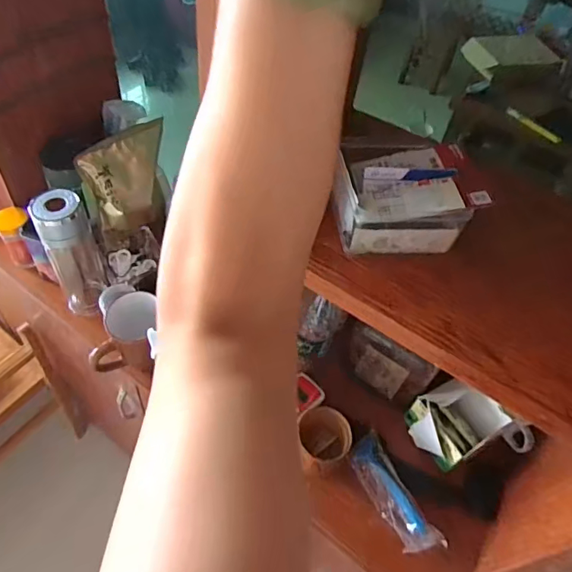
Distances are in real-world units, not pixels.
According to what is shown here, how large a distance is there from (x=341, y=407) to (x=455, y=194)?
1.375 feet

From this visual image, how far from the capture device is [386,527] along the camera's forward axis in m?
0.637

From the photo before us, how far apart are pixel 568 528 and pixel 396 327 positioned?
254mm

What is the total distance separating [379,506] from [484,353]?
36.9cm

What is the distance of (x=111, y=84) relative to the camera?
805 millimetres

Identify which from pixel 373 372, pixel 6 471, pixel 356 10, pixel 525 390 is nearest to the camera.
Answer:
pixel 356 10

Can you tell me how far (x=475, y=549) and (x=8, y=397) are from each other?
3.020 ft

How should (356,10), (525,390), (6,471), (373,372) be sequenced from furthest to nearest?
(6,471) → (373,372) → (525,390) → (356,10)

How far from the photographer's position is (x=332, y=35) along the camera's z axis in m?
0.172

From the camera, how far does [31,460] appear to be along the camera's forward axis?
122.1 centimetres

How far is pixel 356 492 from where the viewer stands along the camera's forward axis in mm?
651

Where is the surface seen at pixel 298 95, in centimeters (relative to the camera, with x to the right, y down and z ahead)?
(0.5, -7.8, 18.1)

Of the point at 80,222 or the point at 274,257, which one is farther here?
the point at 80,222

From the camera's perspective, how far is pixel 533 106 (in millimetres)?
2099

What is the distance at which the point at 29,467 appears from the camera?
4.000ft

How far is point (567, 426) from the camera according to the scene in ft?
1.169

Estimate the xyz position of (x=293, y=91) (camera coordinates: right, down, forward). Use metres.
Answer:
(0.003, -0.079, 0.179)

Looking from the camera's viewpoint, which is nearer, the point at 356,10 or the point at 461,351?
the point at 356,10

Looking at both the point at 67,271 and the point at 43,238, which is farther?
the point at 67,271

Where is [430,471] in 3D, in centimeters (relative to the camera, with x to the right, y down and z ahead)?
(20.1, 25.5, 70.2)

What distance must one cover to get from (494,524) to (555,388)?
380 mm

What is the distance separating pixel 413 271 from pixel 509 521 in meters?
0.388

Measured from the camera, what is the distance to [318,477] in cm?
62.7
